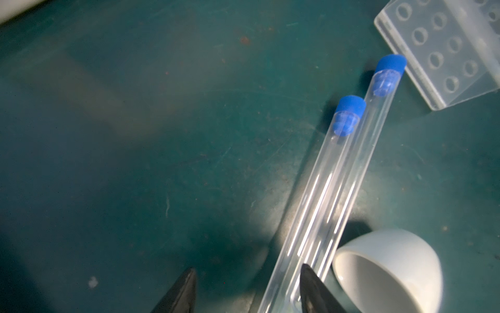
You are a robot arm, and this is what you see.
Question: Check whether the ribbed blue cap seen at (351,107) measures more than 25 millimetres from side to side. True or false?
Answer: false

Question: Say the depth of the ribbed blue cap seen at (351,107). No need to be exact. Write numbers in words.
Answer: one hundred four millimetres

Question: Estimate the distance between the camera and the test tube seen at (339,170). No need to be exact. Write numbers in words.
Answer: one hundred fourteen millimetres

